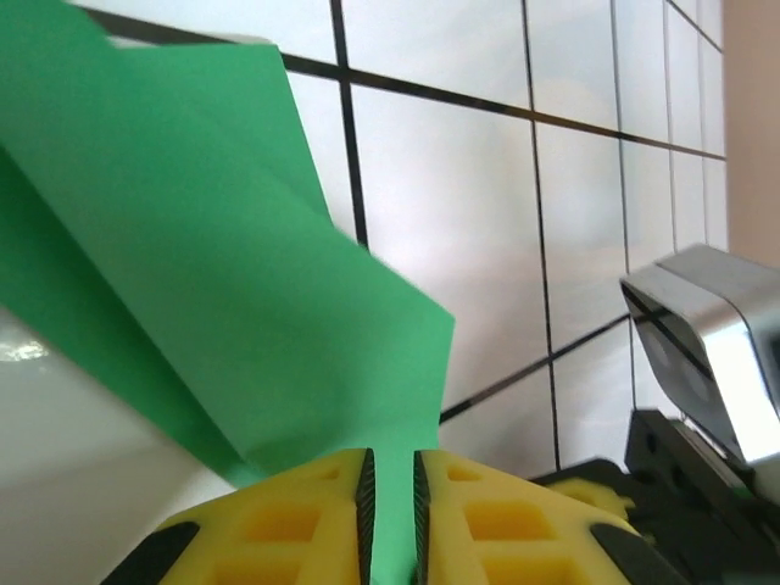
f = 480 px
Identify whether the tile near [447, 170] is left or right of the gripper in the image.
right
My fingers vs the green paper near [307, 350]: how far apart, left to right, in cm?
left: 2.0 cm
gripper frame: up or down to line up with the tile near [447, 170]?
up
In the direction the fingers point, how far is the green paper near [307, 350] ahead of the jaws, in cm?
about 2.6 cm
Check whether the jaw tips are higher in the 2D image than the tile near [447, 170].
no
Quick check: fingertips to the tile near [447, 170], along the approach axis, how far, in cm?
about 8.6 cm
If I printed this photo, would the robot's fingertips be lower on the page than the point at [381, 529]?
no
